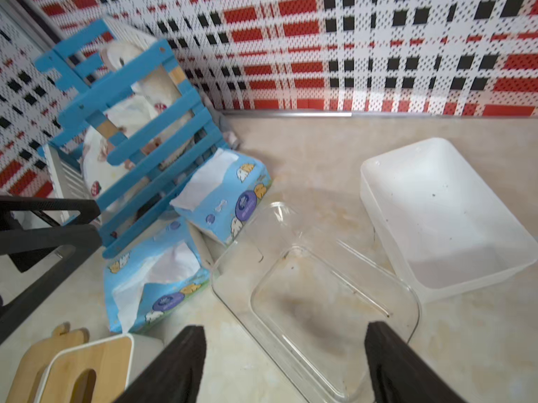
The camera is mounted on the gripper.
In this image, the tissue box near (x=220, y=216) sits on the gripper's left.
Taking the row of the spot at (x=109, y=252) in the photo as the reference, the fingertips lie below it.
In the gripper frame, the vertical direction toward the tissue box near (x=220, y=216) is down.
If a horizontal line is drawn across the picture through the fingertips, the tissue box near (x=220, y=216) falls above it.
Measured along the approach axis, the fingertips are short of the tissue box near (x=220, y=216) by 25.3 centimeters.
